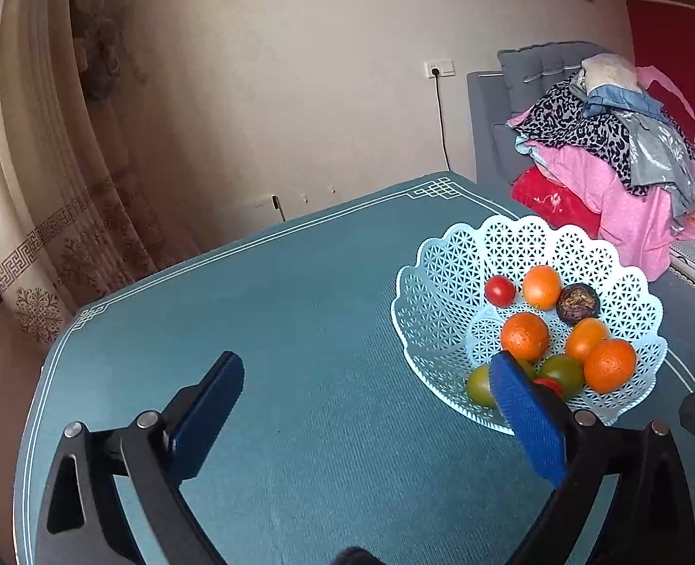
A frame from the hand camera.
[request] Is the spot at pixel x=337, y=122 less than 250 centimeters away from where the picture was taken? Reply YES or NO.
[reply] YES
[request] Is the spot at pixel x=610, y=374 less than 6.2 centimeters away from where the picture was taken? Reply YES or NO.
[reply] NO
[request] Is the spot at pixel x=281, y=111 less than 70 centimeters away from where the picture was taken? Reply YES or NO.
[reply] NO
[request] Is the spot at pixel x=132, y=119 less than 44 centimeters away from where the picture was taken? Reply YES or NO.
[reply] NO
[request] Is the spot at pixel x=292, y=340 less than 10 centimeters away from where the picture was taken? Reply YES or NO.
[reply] NO
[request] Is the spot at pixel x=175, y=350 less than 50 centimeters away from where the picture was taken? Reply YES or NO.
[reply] YES
